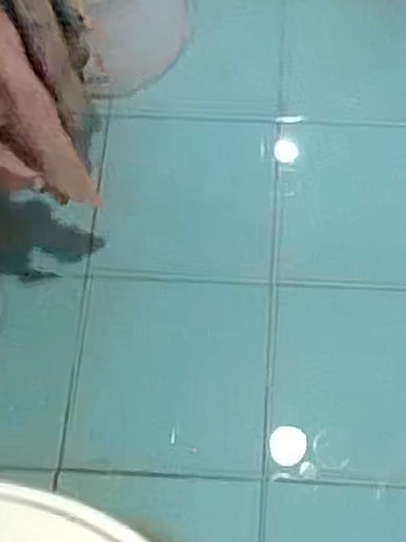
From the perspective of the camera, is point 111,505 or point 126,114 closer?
point 111,505

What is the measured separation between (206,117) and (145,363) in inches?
17.03

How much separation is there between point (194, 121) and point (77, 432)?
0.548 meters

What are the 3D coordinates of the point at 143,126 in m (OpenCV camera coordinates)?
(-0.100, -0.245, 1.198)

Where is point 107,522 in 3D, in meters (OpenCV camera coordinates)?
(-0.082, 0.219, 0.627)

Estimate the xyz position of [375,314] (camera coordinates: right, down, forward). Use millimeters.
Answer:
(271, 68, 1094)

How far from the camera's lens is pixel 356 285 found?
109.1cm

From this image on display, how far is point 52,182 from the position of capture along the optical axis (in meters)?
0.838

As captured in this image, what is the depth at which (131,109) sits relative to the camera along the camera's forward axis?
117.1 centimetres

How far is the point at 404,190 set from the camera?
118.4 centimetres

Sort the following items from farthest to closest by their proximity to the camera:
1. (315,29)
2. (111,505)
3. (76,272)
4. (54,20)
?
(315,29)
(76,272)
(111,505)
(54,20)

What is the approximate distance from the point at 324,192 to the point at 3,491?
2.379ft

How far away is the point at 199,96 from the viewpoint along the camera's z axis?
1.198m

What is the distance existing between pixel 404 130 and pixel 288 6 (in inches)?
13.12

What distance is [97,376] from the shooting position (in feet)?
3.640

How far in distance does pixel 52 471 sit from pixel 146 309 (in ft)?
0.895

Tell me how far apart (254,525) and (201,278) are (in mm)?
374

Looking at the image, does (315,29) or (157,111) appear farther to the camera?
(315,29)

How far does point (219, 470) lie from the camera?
1.016 meters

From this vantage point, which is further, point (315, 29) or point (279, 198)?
point (315, 29)

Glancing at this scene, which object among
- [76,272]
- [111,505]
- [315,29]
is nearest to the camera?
[111,505]

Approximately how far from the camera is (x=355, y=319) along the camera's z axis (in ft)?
3.597

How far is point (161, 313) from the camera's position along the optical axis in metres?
1.123
